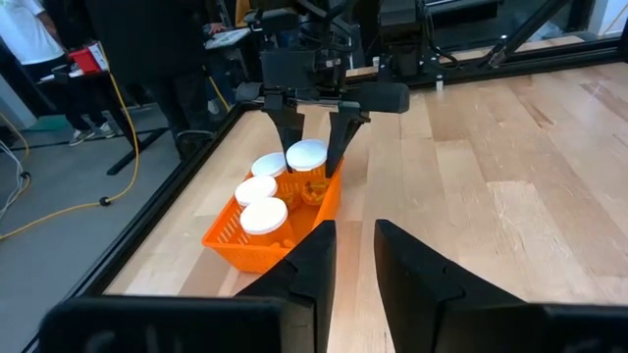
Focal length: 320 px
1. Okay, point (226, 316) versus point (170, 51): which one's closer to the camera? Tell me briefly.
Out of point (226, 316) and point (170, 51), closest to the camera is point (226, 316).
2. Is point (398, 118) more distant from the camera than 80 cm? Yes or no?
No.
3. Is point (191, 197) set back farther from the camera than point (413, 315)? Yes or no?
Yes.
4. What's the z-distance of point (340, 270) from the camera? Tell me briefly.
Point (340, 270) sits 31.3 cm from the camera.
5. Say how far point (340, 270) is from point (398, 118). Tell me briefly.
A string stretched from point (340, 270) to point (398, 118) would measure 32.0 cm.
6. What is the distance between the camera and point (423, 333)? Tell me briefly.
From the viewpoint of this photo, point (423, 333) is 6.5 cm away.
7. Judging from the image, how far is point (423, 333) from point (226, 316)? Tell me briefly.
Between point (423, 333) and point (226, 316), the distance is 4.7 cm.
